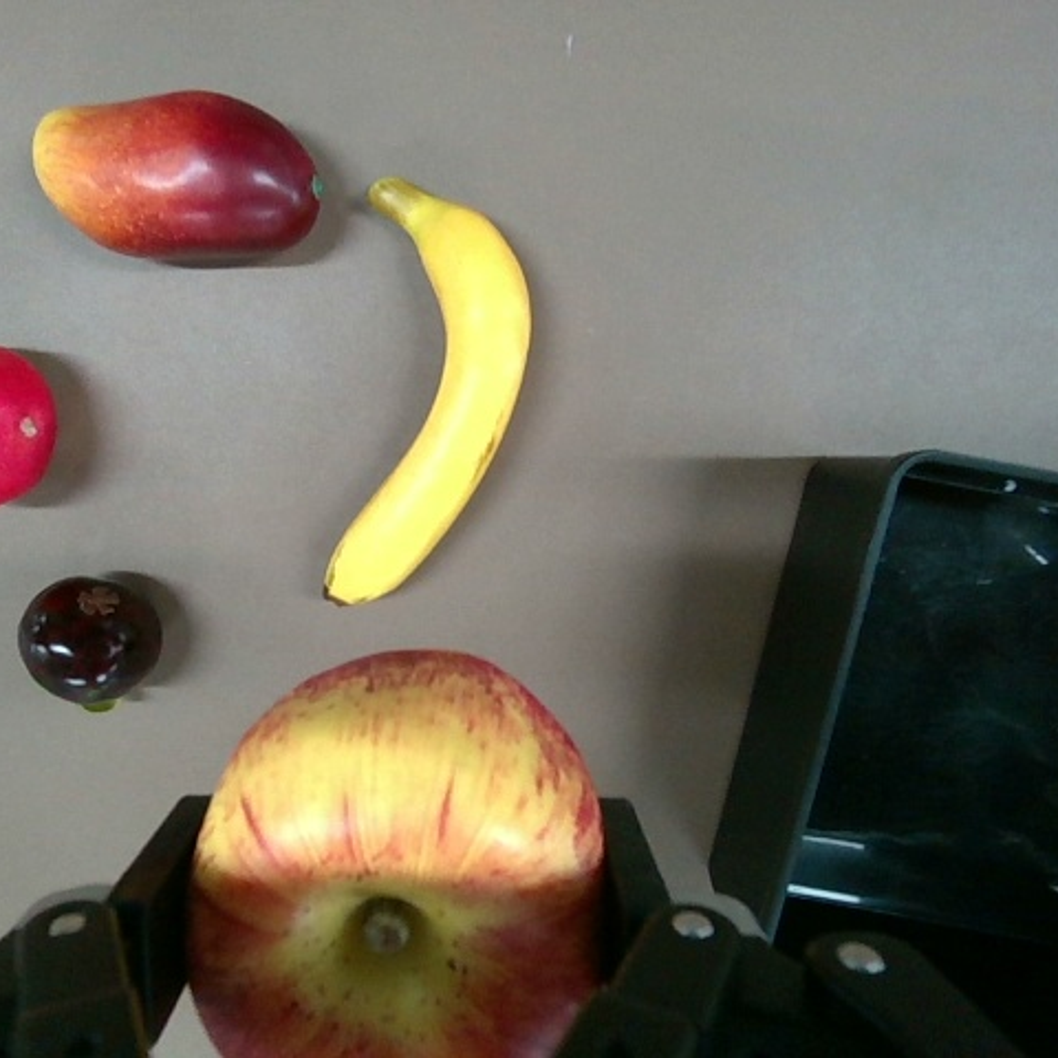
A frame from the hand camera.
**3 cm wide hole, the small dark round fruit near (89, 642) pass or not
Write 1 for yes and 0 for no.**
0

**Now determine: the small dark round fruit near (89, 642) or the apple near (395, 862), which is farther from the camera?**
The small dark round fruit.

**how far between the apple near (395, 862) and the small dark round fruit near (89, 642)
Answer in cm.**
30.7 cm.

